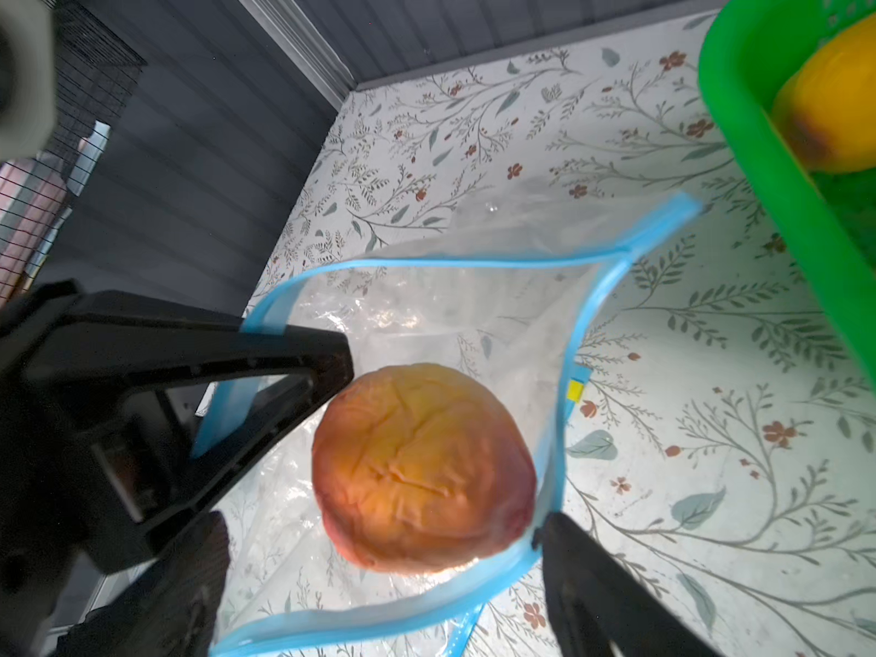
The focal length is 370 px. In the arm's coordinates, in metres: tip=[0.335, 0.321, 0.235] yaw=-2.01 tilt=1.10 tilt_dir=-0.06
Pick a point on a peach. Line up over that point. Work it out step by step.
Peach: pixel (424, 473)
Where the gripper would land: (390, 532)
Error right in the image ≈ 0.012 m
Error up in the image ≈ 0.012 m
Image right, in the arm's axes = (cos(yaw), sin(yaw)) = (cos(-2.01), sin(-2.01)) = (-0.425, -0.905)
Image up, in the arm's axes = (-sin(yaw), cos(yaw)) = (0.905, -0.425)
Move = error right × image right + error up × image up = 0.012 × (-0.425, -0.905) + 0.012 × (0.905, -0.425) = (0.006, -0.016) m
New position = tip + move = (0.335, 0.321) + (0.006, -0.016) = (0.341, 0.305) m
Length of the move = √(0.006² + (-0.016)²) = 0.017 m
Already lined up (within 0.02 m)? 0.017 < 0.02, so yes
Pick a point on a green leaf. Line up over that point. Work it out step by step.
Green leaf: pixel (706, 605)
Where the gripper would land: (390, 532)
Error right in the image ≈ 0.057 m
Error up in the image ≈ -0.028 m
Image right, in the arm's axes = (cos(yaw), sin(yaw)) = (cos(-2.01), sin(-2.01)) = (-0.425, -0.905)
Image up, in the arm's axes = (-sin(yaw), cos(yaw)) = (0.905, -0.425)
Move = error right × image right + error up × image up = 0.057 × (-0.425, -0.905) + (-0.028) × (0.905, -0.425) = (-0.050, -0.040) m
New position = tip + move = (0.335, 0.321) + (-0.050, -0.040) = (0.285, 0.281) m
Length of the move = √((-0.050)² + (-0.040)²) = 0.064 m
Already lined up (within 0.02 m)? 0.064 ≥ 0.02, so no
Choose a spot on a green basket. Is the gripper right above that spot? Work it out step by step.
Green basket: pixel (764, 35)
Where the gripper would land: (390, 532)
Error right in the image ≈ 0.167 m
Error up in the image ≈ 0.227 m
Image right, in the arm's axes = (cos(yaw), sin(yaw)) = (cos(-2.01), sin(-2.01)) = (-0.425, -0.905)
Image up, in the arm's axes = (-sin(yaw), cos(yaw)) = (0.905, -0.425)
Move = error right × image right + error up × image up = 0.167 × (-0.425, -0.905) + 0.227 × (0.905, -0.425) = (0.134, -0.248) m
New position = tip + move = (0.335, 0.321) + (0.134, -0.248) = (0.469, 0.073) m
Length of the move = √(0.134² + (-0.248)²) = 0.282 m
Lined up (within 0.02 m)? 0.282 ≥ 0.02, so no
